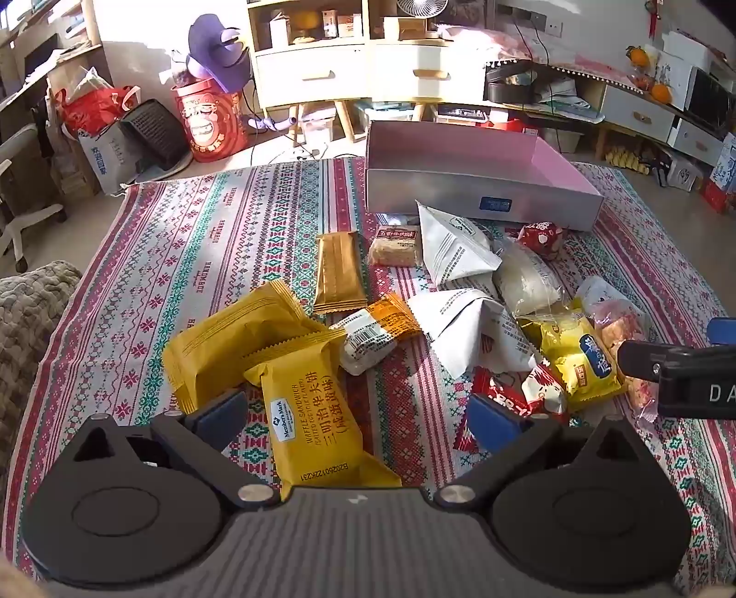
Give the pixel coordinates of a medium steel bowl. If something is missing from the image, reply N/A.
N/A
Depth of point (128,258) from the viewer in centimetres? No need to be exact. Use a full sentence.
Looking through the camera, point (128,258) is about 31 cm away.
In terms of distance to the camera, which is greater: point (100,122) or the patterned cloth located at (193,258)? Use a full sentence. If something is missing from the image, reply N/A.
Of point (100,122) and the patterned cloth located at (193,258), the more remote from the camera is point (100,122).
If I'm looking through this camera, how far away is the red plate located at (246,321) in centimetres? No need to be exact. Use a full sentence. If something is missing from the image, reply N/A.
N/A
how far is it point (391,291) to point (612,324)
Report lengths in centimetres. No need to be exact. Use a full sentence.
The segment joining point (391,291) and point (612,324) has a length of 17 cm.
